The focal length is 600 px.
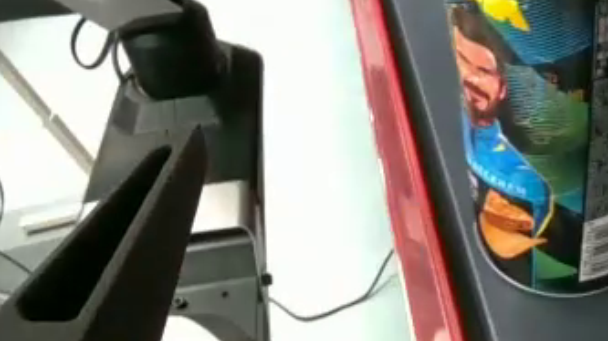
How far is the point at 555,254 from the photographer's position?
7.45 inches

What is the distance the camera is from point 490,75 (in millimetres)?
158

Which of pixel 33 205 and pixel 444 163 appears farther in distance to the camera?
pixel 33 205

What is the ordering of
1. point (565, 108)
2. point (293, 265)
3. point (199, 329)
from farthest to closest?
1. point (293, 265)
2. point (199, 329)
3. point (565, 108)

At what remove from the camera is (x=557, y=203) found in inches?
6.71

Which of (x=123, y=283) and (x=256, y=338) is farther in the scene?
(x=256, y=338)

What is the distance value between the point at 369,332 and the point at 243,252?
2.734 feet

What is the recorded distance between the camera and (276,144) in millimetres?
1755

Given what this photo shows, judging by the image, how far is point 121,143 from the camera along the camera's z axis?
0.58 meters

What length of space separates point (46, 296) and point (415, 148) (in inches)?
8.66

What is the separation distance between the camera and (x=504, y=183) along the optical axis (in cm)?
18.1

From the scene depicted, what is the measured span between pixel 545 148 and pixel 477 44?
0.113ft

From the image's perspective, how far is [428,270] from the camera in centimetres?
24.5

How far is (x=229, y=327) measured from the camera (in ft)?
1.47

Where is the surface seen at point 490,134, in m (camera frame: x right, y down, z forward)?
(0.056, -0.011, 0.175)

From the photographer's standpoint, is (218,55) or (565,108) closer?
(565,108)

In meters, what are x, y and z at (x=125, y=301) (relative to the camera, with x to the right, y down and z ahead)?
(-0.026, 0.019, 0.093)

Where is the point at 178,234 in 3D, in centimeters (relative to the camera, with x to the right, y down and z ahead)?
(-2.3, 1.2, 11.4)

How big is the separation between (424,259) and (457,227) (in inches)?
0.78

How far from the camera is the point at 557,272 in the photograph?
0.20 meters

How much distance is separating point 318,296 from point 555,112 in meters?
1.25

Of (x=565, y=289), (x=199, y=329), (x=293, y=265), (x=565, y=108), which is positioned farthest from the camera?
(x=293, y=265)

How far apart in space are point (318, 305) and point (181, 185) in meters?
1.26
